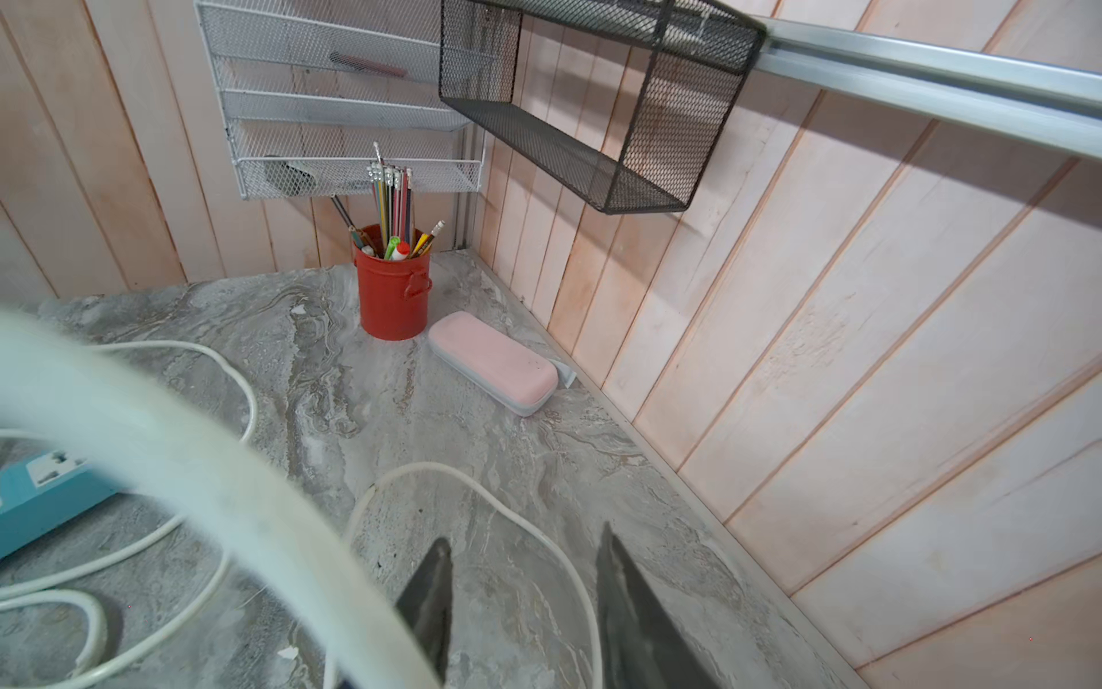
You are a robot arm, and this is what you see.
How far off is the pink case from whoever took this picture (centimetres)? A rough figure will do.
=> Depth: 47 centimeters.
Ignore everything else; how wide is the pink case (centimetres)? A rough figure will do.
=> Around 7 centimeters, I'd say.
